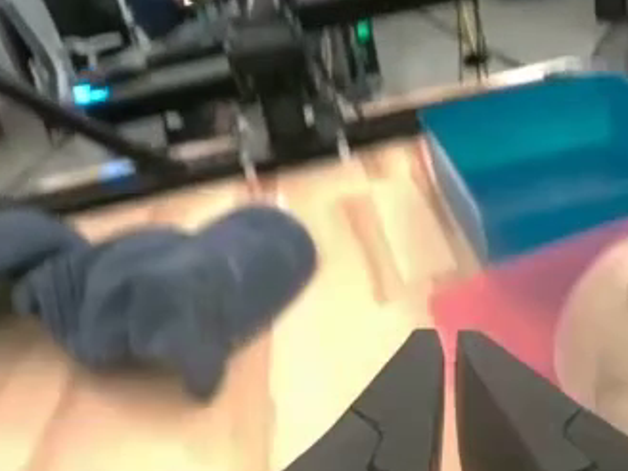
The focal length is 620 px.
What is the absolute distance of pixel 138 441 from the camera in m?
0.36

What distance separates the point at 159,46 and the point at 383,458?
1255 millimetres

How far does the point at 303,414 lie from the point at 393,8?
816 mm

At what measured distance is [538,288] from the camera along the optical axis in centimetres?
30.2

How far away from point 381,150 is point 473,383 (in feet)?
2.05

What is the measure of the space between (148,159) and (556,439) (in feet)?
2.31

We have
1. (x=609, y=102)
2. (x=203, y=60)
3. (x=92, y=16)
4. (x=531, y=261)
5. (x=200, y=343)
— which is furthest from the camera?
(x=92, y=16)

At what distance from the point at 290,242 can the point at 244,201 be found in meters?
0.18

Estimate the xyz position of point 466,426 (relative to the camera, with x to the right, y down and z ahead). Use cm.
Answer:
(2.2, 2.8, 8.9)

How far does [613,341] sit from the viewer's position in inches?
7.42

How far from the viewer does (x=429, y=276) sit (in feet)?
1.43

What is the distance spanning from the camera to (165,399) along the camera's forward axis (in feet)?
1.27

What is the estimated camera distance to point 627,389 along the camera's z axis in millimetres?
170

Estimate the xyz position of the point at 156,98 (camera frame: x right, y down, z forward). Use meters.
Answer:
(-0.248, -0.219, 1.042)

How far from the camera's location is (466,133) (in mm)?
570

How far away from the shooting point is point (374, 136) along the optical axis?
0.72m

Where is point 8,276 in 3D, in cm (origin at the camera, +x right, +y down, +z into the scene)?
(-21.7, 3.0, 47.5)

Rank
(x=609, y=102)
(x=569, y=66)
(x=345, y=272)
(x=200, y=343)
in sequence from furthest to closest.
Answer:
(x=569, y=66) → (x=609, y=102) → (x=345, y=272) → (x=200, y=343)

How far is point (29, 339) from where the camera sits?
0.50 metres

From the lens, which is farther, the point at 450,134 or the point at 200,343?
the point at 450,134

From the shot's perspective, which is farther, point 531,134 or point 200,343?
point 531,134

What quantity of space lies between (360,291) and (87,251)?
19.7 centimetres

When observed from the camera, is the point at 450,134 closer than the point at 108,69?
Yes
